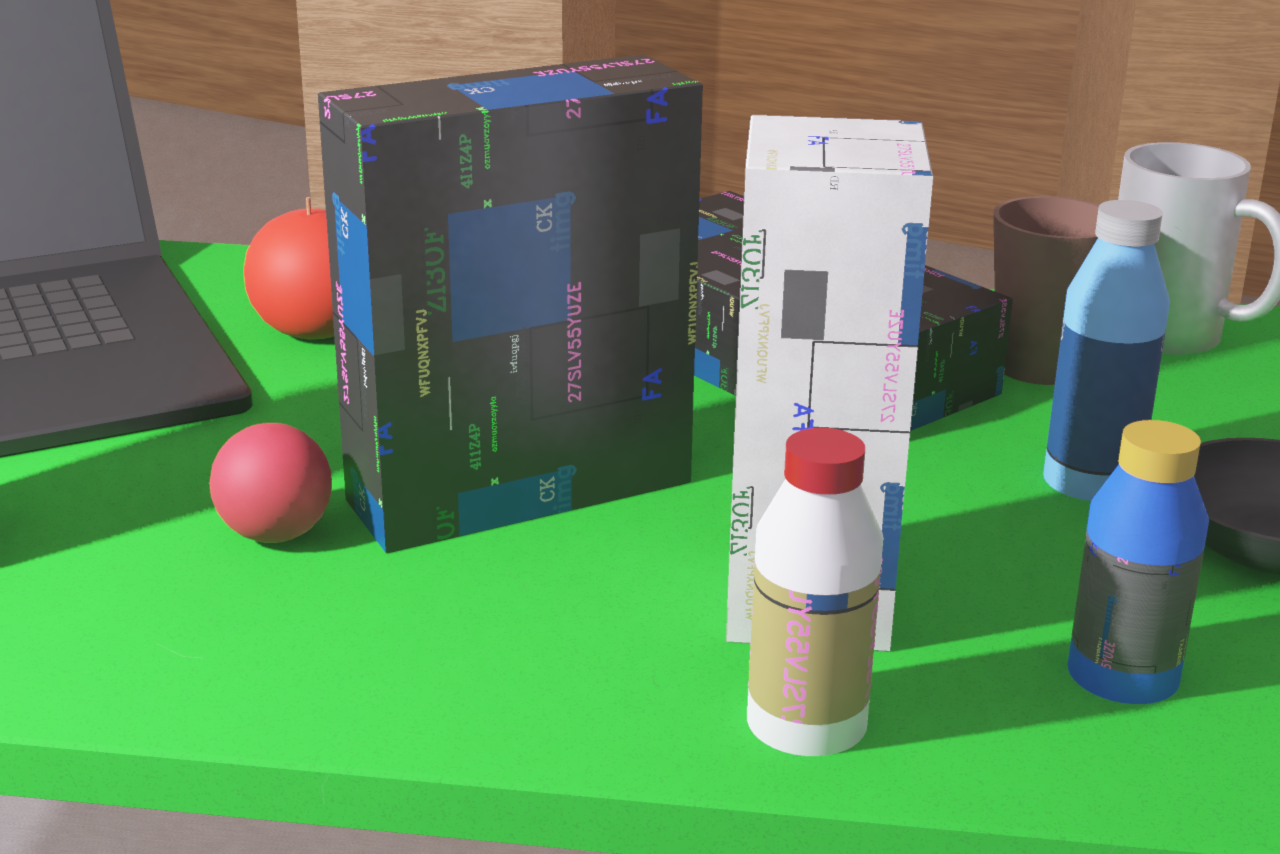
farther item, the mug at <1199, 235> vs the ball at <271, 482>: The mug
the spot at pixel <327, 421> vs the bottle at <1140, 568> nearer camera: The bottle at <1140, 568>
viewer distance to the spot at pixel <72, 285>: 1.10 m
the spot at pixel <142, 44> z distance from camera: 4.46 m
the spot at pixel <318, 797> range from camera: 0.69 m
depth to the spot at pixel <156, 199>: 3.83 m
